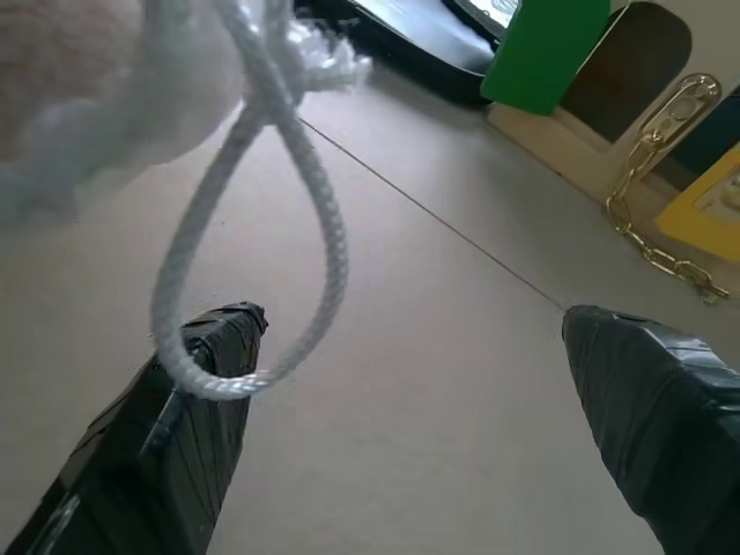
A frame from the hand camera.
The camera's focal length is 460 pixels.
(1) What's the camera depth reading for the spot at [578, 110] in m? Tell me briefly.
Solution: The camera sees the spot at [578, 110] at a depth of 0.285 m.
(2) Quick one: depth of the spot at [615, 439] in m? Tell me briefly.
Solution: Relative to the camera, the spot at [615, 439] sits at a depth of 0.078 m.
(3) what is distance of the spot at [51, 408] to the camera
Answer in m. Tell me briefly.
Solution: Seen from the camera, the spot at [51, 408] lies at a depth of 0.112 m.
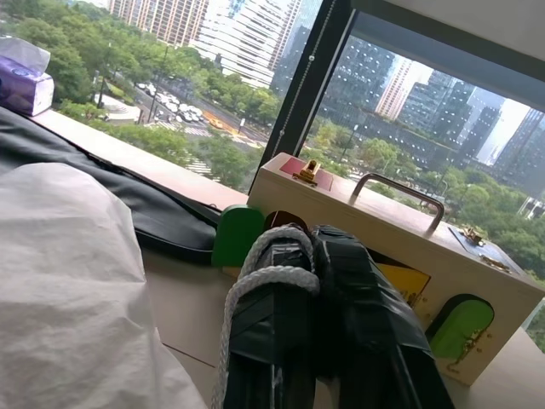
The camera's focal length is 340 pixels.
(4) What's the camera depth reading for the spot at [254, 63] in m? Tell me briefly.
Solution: The camera sees the spot at [254, 63] at a depth of 0.798 m.
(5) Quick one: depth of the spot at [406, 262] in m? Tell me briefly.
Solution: Relative to the camera, the spot at [406, 262] sits at a depth of 0.369 m.
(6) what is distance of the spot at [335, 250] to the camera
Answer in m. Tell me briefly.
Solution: Seen from the camera, the spot at [335, 250] lies at a depth of 0.074 m.
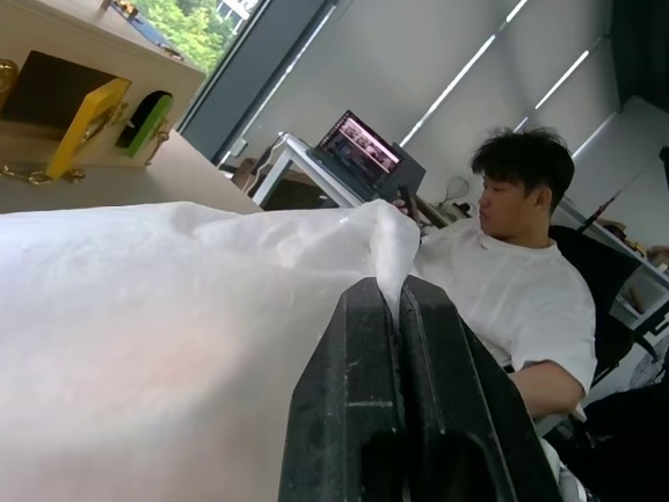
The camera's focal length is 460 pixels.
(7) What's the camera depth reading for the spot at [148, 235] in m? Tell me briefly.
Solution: The camera sees the spot at [148, 235] at a depth of 0.111 m.
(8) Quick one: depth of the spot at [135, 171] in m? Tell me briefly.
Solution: Relative to the camera, the spot at [135, 171] sits at a depth of 0.484 m.
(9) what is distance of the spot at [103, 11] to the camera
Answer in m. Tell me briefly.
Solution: Seen from the camera, the spot at [103, 11] lies at a depth of 0.374 m.
